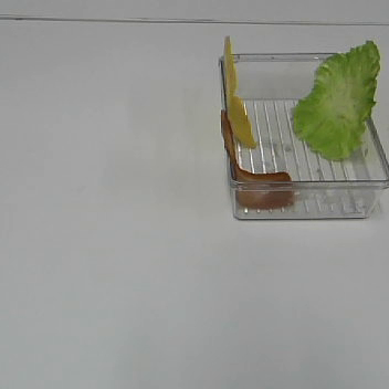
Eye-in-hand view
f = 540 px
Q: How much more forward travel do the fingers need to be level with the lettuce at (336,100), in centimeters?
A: 42.1
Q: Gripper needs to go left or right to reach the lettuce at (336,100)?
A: right
